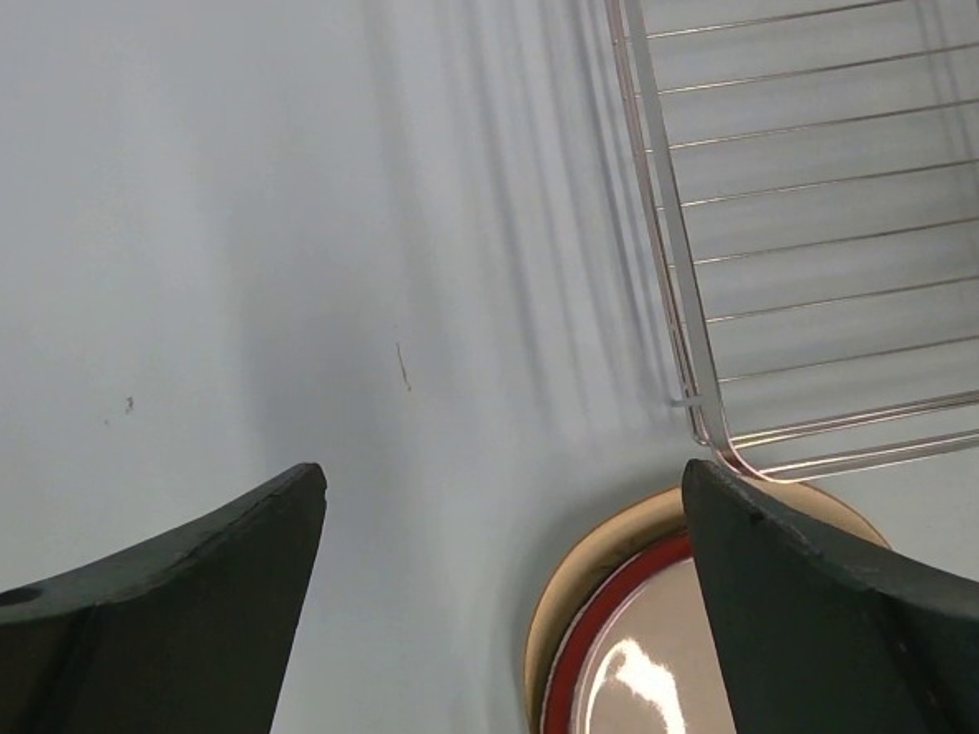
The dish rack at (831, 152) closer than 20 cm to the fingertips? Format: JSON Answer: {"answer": false}
